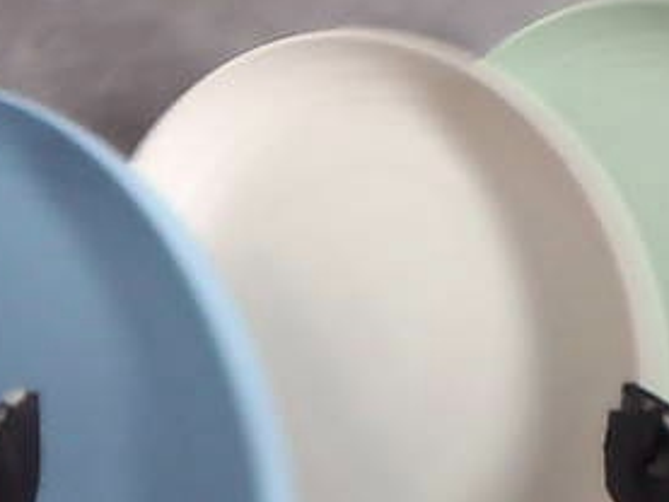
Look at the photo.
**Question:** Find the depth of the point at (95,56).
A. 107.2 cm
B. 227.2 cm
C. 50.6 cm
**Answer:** C.

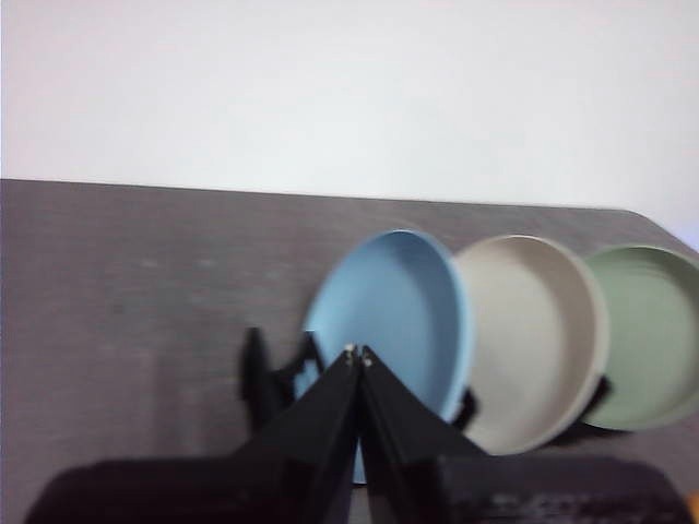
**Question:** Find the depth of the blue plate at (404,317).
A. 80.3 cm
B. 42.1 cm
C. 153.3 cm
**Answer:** B.

